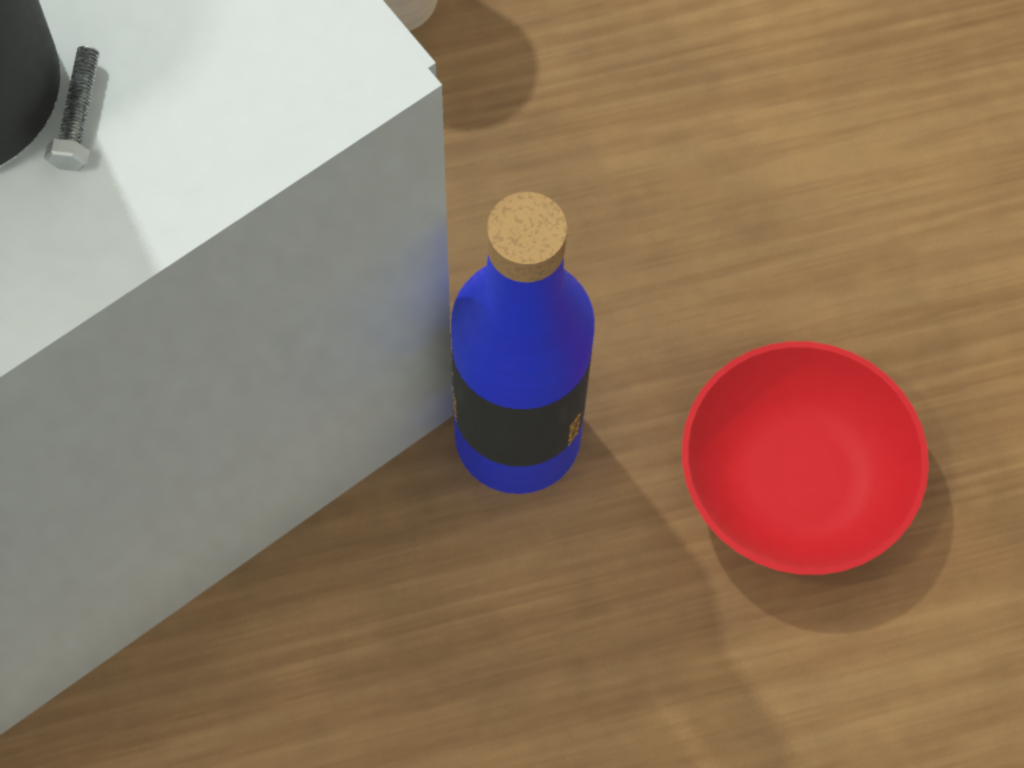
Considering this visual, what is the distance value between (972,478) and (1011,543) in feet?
0.117

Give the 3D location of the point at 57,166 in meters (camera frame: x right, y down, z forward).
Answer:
(-0.150, -0.072, 0.726)

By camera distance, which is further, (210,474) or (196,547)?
(196,547)

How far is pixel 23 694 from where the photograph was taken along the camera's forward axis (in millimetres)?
963

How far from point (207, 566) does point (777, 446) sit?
27.2 centimetres

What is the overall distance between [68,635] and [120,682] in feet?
0.210

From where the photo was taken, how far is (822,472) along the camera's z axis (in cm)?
103.2

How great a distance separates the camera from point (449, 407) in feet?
3.381

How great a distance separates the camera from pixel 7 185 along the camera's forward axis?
2.383 feet

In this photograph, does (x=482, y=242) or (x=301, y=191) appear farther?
(x=482, y=242)

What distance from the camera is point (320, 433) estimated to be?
3.092ft

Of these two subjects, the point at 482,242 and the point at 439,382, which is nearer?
the point at 439,382

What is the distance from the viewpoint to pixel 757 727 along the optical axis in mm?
992

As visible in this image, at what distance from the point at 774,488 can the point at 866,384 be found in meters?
0.065

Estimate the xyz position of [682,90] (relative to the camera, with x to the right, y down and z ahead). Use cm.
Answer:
(8.6, -14.8, 110.8)

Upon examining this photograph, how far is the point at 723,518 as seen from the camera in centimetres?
101.0

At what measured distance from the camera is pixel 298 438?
0.929 metres

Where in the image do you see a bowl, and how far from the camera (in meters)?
(805, 458), 1.035 meters
